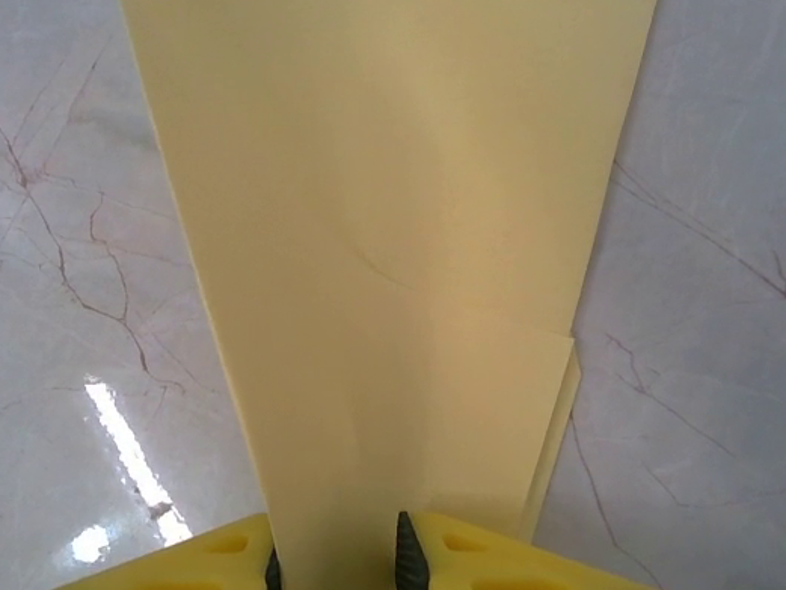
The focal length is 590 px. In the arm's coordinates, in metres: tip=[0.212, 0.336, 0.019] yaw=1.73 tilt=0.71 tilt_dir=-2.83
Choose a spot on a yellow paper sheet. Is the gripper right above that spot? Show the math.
Yellow paper sheet: at (374, 227)
Where the gripper would land: (353, 536)
Gap right in the picture ≈ 0.005 m
Gap up in the picture ≈ 0.055 m
Picture right, in the arm's axes = (cos(yaw), sin(yaw)) = (cos(1.73), sin(1.73)) = (-0.159, 0.987)
Picture up, in the arm's axes = (-sin(yaw), cos(yaw)) = (-0.987, -0.159)
Move = gap right × picture right + gap up × picture up = 0.005 × (-0.159, 0.987) + 0.055 × (-0.987, -0.159) = (-0.055, -0.004) m
Target = tip + move = (0.212, 0.336) + (-0.055, -0.004) = (0.157, 0.332) m
Distance to move = √((-0.055)² + (-0.004)²) = 0.055 m
Lined up (within 0.02 m)? 0.055 ≥ 0.02, so no
